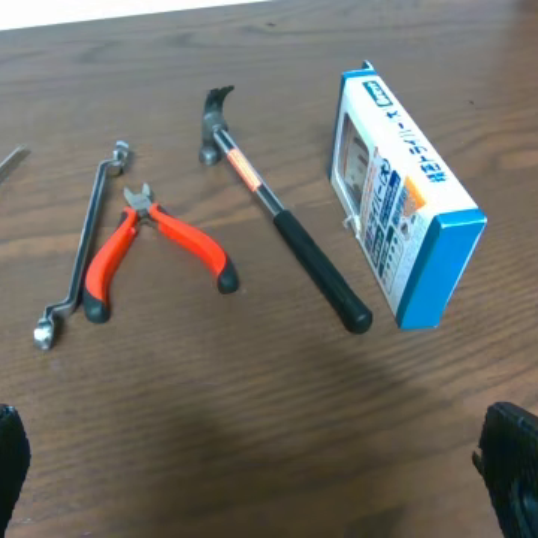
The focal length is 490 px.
<question>Is the pliers seen at column 144, row 211 less or more of a hazard to an arm working on the left side of the view than to one on the right?</question>
<answer>more</answer>
<question>If the small box seen at column 416, row 221 were slid sideways to the farther side edge of the photo, which edge would it reach, left or right?</question>
<answer>left</answer>
<question>Should a stitched panorama frame go on the left or right edge to reveal more space on the pliers seen at column 144, row 211's side of the gripper?</question>
<answer>left</answer>
